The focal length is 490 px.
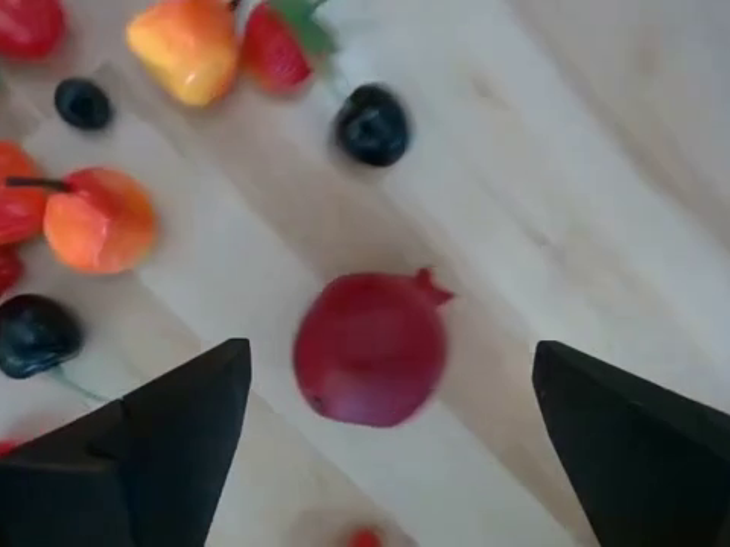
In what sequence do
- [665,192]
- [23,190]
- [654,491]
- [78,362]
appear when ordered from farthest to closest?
[665,192] > [78,362] > [23,190] > [654,491]

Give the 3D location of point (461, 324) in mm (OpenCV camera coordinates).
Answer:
(35, 18, 180)

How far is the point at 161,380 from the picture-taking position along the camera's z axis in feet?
0.266

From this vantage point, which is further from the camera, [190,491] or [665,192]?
[665,192]

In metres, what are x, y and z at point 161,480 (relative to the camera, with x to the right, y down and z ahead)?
(-0.028, 0.029, 0.067)

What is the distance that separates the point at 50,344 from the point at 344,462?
105 mm

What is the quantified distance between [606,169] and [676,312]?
0.202 feet

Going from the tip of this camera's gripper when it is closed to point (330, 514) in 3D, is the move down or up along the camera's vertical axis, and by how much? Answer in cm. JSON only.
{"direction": "down", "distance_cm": 6.9}

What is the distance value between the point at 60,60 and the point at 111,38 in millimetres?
17

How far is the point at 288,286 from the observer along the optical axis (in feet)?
0.558

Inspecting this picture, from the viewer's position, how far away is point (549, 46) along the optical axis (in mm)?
174

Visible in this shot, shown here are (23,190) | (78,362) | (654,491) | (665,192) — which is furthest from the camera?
(665,192)

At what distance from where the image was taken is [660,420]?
0.234 ft

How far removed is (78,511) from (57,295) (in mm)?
132

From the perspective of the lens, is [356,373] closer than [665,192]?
Yes

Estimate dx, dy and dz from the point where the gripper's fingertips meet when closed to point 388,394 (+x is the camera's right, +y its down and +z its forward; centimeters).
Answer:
(0.0, 1.5, 3.0)

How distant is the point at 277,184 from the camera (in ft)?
0.545

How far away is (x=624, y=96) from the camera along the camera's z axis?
0.590ft

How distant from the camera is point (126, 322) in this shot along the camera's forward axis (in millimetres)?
164

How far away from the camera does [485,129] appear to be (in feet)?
0.571

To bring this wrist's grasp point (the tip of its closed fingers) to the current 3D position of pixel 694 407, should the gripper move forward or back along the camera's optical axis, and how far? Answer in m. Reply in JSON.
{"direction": "back", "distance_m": 0.034}

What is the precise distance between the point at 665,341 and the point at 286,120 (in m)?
0.162

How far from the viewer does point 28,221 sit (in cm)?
13.9

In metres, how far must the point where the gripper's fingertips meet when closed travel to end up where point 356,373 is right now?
0.032

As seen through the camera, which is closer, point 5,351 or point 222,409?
point 222,409

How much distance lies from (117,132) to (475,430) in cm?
16.1

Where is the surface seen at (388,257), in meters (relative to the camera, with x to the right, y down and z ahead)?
(0.008, -0.006, 0.174)
